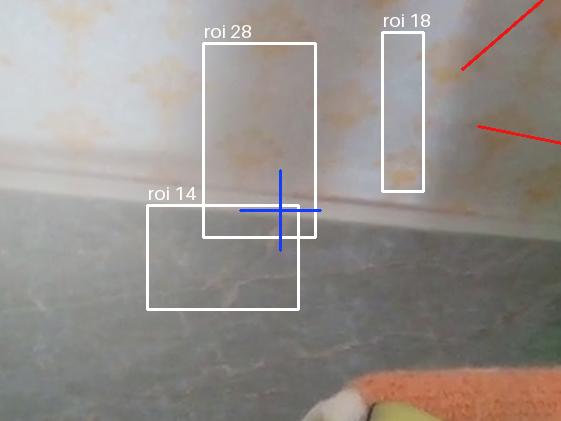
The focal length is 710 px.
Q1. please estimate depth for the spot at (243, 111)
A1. It's about 58.5 centimeters away.

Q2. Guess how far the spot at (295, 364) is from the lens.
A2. About 54.0 centimeters.

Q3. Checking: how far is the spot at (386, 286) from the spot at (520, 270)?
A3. About 13.6 centimeters apart.

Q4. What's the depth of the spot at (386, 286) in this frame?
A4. 60.0 centimeters, roughly.

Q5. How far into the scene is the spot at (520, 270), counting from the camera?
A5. 63.8 centimeters.

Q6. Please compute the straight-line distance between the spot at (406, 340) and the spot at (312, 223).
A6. Around 13.3 centimeters.

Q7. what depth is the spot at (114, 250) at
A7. 57.6 centimeters, roughly.

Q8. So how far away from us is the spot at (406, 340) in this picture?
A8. Around 56.9 centimeters.

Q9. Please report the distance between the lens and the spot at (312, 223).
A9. It's about 62.9 centimeters away.

